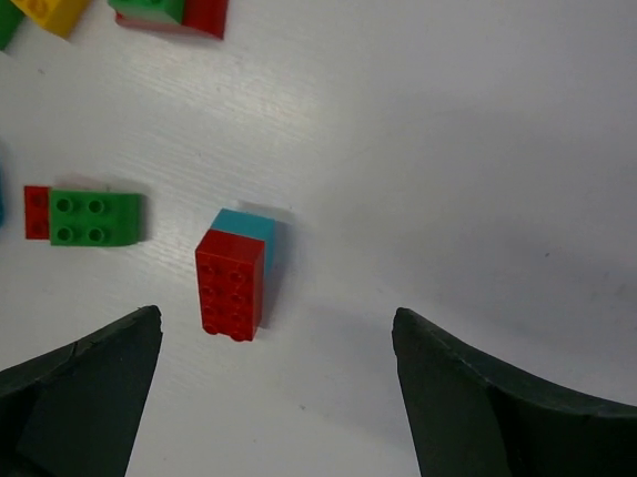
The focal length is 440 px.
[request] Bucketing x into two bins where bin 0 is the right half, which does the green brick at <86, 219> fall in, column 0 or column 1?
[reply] column 1
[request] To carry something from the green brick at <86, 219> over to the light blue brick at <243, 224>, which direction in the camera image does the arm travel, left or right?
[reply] right
